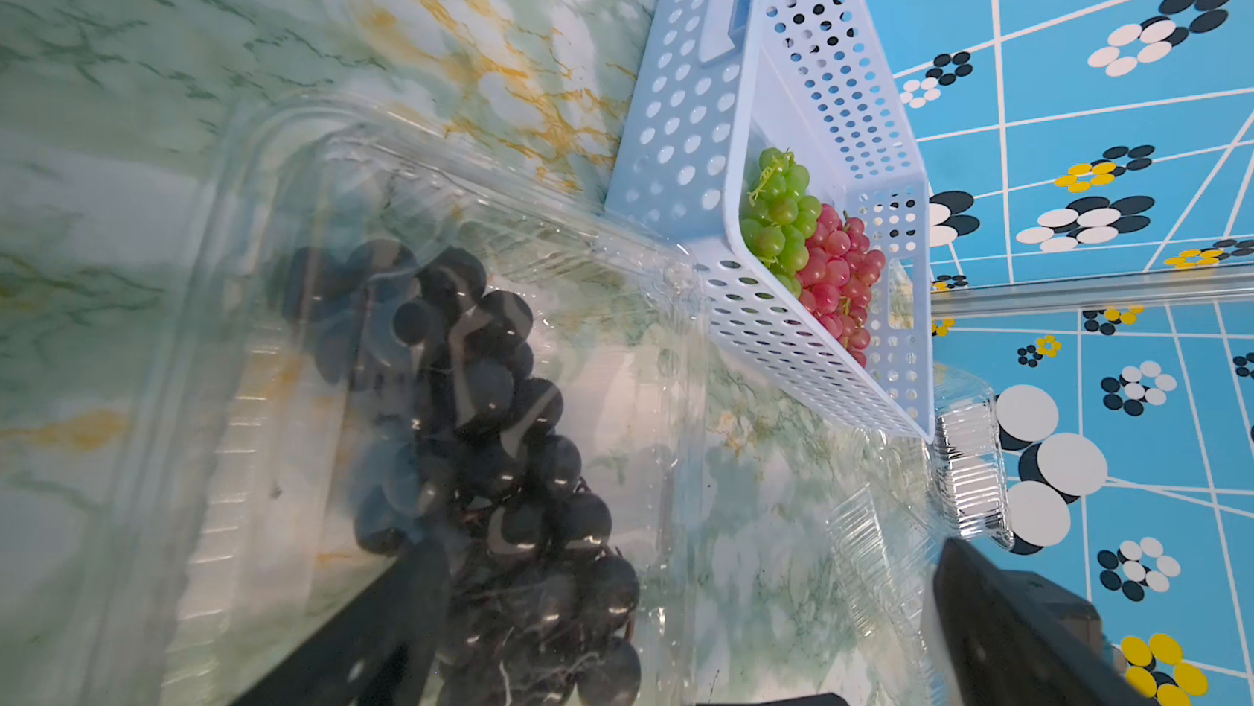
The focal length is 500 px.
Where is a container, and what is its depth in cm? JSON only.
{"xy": [297, 456], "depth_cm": 13.7}
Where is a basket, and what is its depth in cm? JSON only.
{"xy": [739, 102], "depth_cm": 19.1}
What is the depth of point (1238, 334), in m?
0.656
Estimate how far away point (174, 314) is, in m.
0.120
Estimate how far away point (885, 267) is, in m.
0.482
